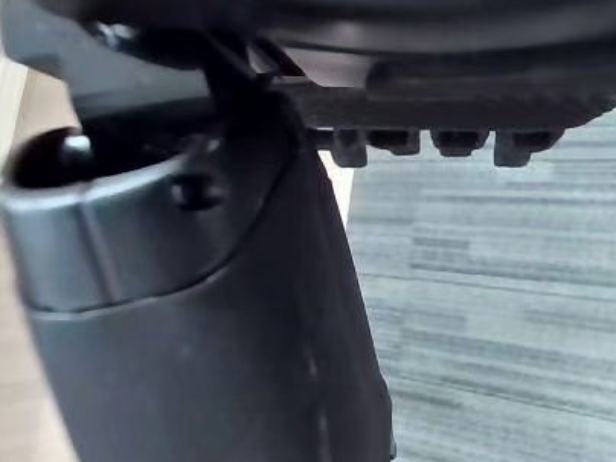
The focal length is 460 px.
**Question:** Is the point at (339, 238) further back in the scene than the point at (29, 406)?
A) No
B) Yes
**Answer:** A) No

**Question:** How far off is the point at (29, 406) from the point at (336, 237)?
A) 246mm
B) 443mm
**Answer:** B) 443mm

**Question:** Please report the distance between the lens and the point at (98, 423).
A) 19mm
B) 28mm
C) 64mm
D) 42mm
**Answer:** C) 64mm

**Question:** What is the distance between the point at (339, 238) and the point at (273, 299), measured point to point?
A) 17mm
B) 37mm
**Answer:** A) 17mm

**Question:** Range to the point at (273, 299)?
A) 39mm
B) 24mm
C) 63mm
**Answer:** C) 63mm

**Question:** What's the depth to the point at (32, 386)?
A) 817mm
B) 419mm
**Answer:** B) 419mm

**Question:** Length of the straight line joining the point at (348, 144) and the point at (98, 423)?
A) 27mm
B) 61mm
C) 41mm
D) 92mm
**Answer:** B) 61mm

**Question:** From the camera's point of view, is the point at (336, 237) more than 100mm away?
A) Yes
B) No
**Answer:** B) No

